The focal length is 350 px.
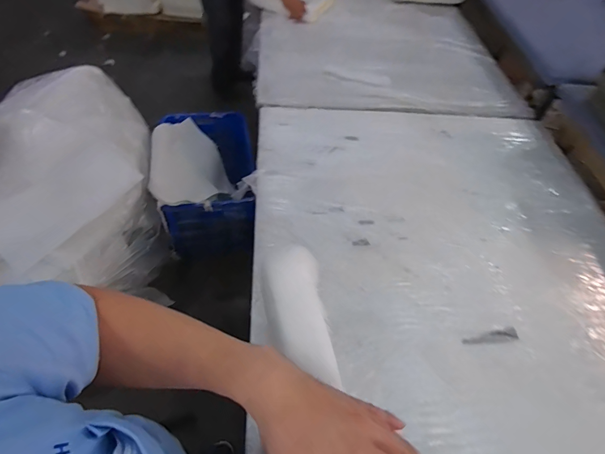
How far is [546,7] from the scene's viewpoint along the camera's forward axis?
210.4 centimetres

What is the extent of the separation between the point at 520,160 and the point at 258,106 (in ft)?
3.445

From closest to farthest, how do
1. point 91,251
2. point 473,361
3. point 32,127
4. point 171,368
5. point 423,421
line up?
point 171,368 < point 423,421 < point 473,361 < point 91,251 < point 32,127

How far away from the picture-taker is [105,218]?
3.917ft

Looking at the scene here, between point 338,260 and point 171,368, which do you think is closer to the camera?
point 171,368

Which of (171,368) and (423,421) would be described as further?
(423,421)

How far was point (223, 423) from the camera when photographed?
1.246 m

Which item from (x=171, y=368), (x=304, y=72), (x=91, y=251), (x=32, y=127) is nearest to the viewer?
(x=171, y=368)

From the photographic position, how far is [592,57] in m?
2.062

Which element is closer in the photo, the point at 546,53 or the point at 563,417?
the point at 563,417

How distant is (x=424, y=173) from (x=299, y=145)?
0.462 meters

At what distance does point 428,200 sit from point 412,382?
60.1cm

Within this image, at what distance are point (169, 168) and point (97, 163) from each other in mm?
296

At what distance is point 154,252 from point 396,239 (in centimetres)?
95.6

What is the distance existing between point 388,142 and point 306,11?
41.51 inches

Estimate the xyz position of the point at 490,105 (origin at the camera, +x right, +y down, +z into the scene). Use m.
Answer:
(0.826, -0.538, 1.581)

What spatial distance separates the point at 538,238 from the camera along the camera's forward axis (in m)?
1.160

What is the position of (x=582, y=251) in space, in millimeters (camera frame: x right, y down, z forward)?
(884, 77, 1149)

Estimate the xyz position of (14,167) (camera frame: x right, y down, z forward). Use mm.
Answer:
(-1107, -228, 1264)

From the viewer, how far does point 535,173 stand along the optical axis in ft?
4.390

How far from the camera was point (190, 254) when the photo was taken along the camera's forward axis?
1657mm

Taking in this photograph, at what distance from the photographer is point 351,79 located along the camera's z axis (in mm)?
1616

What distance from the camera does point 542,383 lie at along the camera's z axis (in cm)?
89.2
